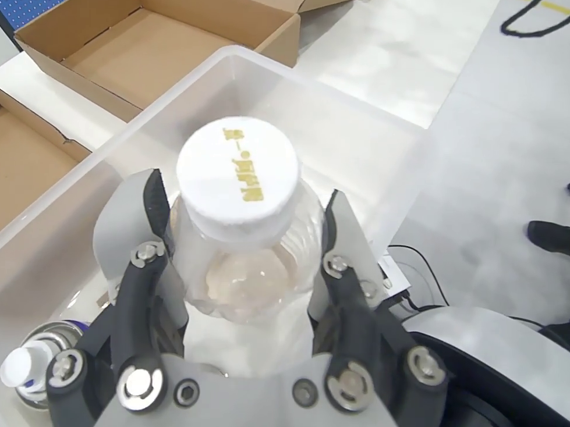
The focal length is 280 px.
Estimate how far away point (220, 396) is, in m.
0.058
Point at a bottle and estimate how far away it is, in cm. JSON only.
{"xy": [245, 214], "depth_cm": 8.0}
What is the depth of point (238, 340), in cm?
22.4
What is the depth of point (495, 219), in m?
1.018
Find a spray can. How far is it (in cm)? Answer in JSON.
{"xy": [22, 370], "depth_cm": 11.7}
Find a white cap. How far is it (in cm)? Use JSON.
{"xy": [237, 167], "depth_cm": 8.8}
